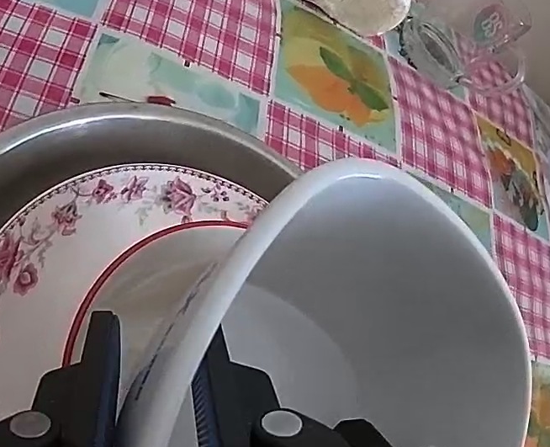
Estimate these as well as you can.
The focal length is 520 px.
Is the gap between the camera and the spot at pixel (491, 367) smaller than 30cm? yes
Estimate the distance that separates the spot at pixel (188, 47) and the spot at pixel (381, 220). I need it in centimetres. Just about 23.1cm.
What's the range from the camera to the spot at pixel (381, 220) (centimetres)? Its depth is about 14.0cm.
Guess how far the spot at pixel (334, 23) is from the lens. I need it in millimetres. 430mm from the camera.
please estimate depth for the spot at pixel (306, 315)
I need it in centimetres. 16.9cm from the camera.
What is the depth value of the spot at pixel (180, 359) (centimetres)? Estimated at 8.7cm.
